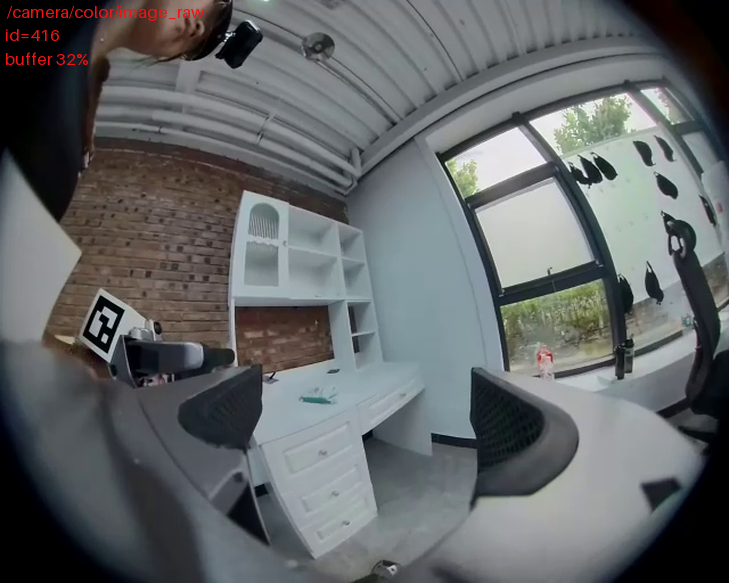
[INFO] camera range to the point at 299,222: 4.0 feet
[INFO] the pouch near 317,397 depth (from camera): 2.1 feet
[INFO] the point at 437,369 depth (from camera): 3.6 feet
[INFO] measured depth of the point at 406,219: 4.6 feet
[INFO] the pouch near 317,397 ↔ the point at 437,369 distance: 2.9 feet
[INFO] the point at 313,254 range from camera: 3.8 feet
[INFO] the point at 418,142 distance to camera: 4.3 feet
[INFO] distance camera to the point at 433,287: 3.9 feet
